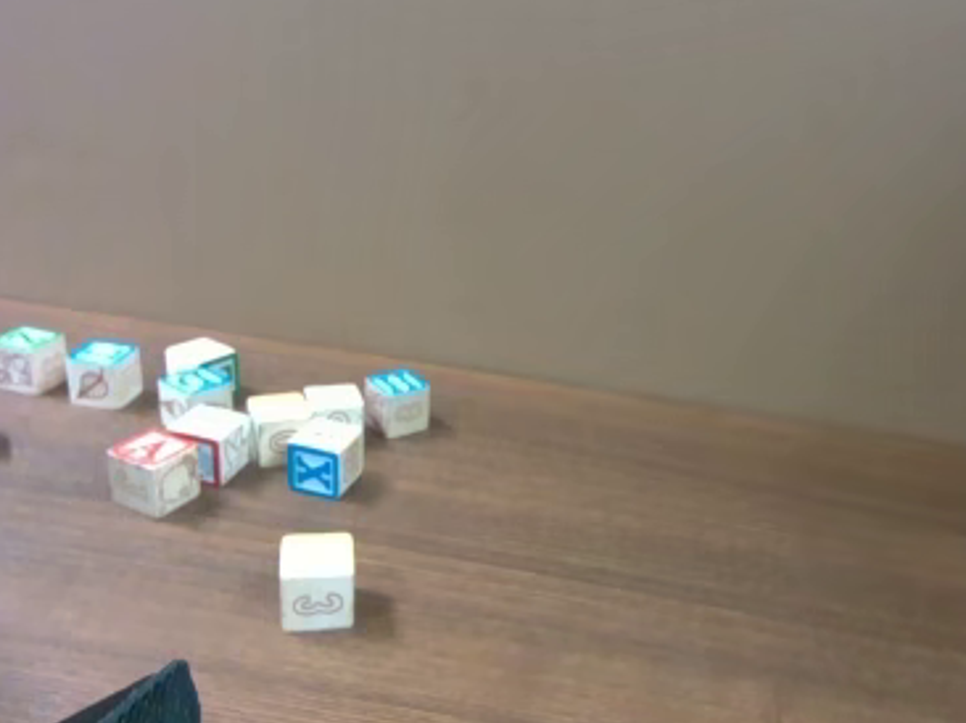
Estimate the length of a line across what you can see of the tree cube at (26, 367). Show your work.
Real span ≈ 4.2 cm
Edge pixels: (26, 325), (26, 391)
Apparent span = 391 − 325 = 66 px
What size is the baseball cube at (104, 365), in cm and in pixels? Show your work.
Real span ≈ 4.0 cm
Edge pixels: (104, 341), (104, 407)
Apparent span = 407 − 341 = 66 px
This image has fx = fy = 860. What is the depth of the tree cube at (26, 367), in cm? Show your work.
Distance = focal length × real span / apparent span = 860 × 4.2 / 66 = 54.7 cm
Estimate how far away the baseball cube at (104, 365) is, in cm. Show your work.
Distance = focal length × real span / apparent span = 860 × 4.0 / 66 = 52.1 cm
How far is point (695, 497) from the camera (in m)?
0.518
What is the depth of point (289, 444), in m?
0.453
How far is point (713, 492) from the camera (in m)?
0.528
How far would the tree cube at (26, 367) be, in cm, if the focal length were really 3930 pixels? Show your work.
Distance = focal length × real span / apparent span = 3930 × 4.2 / 66 = 250.1 cm
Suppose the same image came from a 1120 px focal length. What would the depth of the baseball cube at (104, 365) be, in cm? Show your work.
Distance = focal length × real span / apparent span = 1120 × 4.0 / 66 = 67.9 cm
